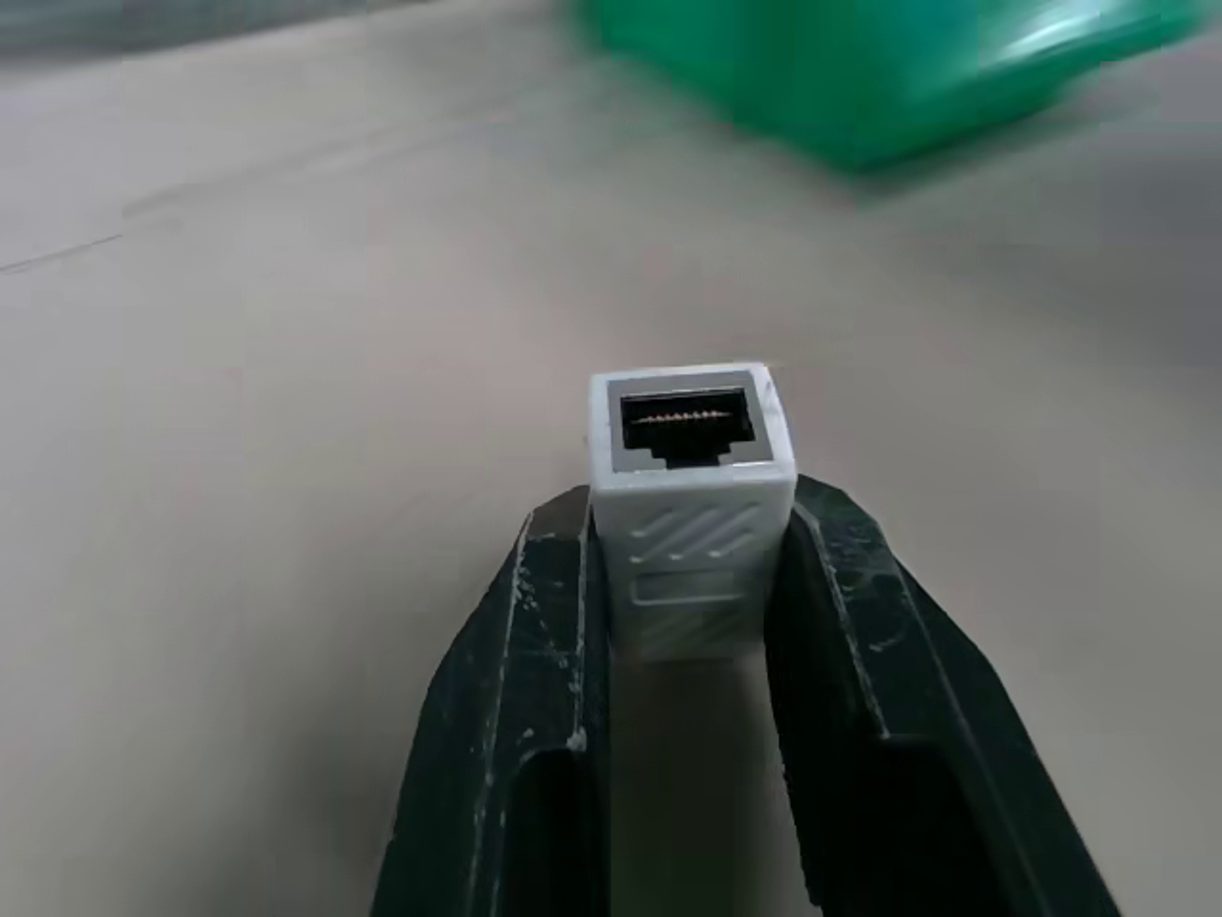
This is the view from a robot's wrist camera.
Give me a length estimate for the white coupler @ (692, 503).
3.4 cm.
Tell me how wide the white coupler @ (692, 503) is.
2.0 cm.
